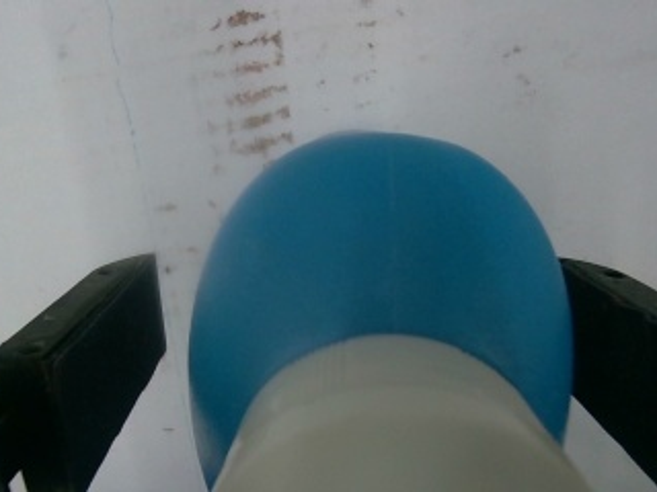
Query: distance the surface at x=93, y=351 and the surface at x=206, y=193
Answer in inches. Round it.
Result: 6 in or so.
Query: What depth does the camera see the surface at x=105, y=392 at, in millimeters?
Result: Its depth is about 73 mm.
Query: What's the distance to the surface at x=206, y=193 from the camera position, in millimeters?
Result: Somewhere near 221 mm.
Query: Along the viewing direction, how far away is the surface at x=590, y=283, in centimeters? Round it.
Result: About 9 cm.
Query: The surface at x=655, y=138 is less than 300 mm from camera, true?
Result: Yes.
